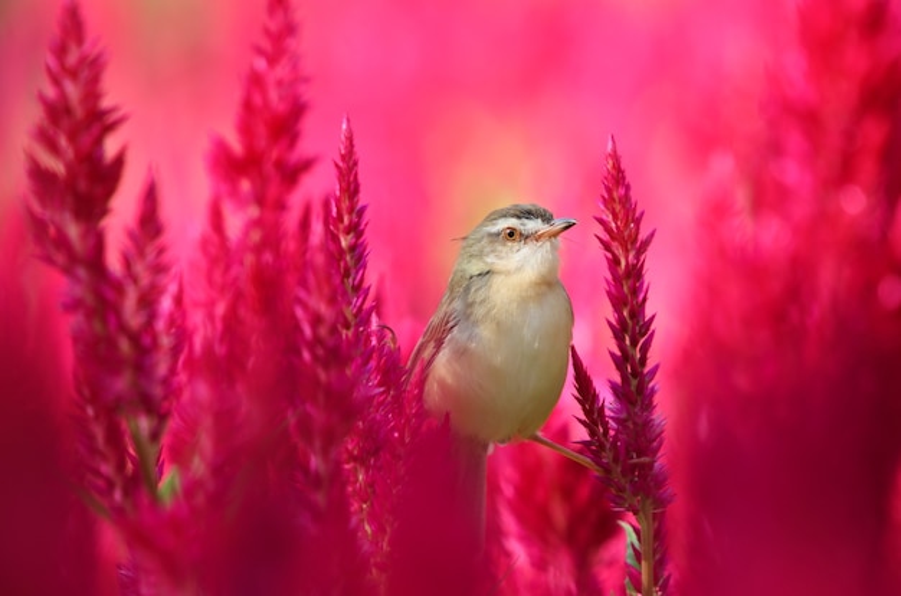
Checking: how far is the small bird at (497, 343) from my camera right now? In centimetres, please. ~44.7 cm
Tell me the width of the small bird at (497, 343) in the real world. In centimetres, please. ~3.6 cm
